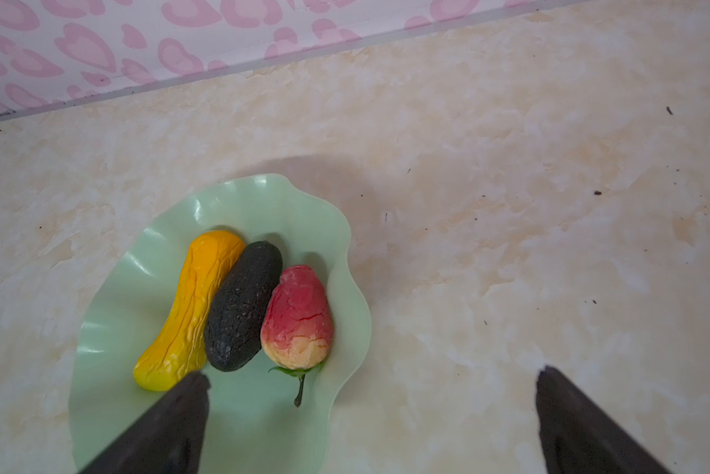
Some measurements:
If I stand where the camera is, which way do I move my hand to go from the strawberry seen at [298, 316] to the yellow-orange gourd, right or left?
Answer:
left
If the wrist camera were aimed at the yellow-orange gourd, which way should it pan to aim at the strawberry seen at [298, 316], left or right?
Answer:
right
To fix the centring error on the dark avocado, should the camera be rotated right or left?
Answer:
left
